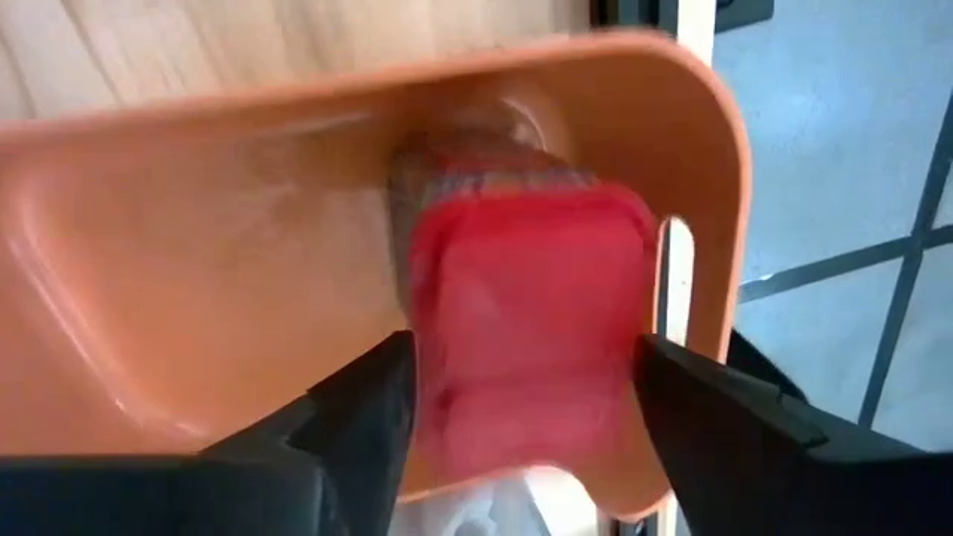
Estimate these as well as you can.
To face the red tin seen at 523,320 head-on, the hand should translate 3 mm to the left and 12 mm up.
